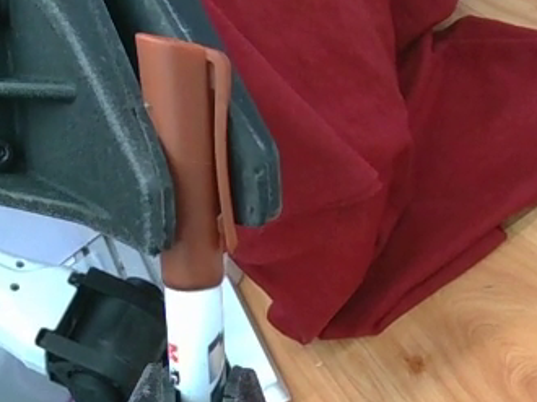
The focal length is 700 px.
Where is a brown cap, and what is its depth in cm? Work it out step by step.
Pixel: (184, 69)
Endpoints: (181, 41), (210, 287)
Size in the image = √((210 − 181)² + (287 − 41)²) = 248 px
Actual size ≈ 3.9 cm
Depth = focal length × actual size ÷ size in the image = 700 × 3.9 ÷ 248 = 11.0 cm
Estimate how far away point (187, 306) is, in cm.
11.8
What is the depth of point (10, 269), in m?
0.46
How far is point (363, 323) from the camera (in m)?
0.51
